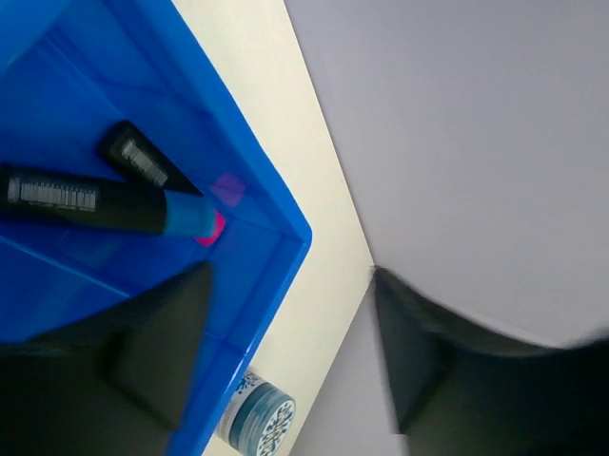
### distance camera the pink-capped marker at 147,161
approx. 0.209 metres

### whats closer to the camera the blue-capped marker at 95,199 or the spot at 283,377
the blue-capped marker at 95,199

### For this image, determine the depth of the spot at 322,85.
approx. 0.360 metres

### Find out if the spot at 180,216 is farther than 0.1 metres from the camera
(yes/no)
yes

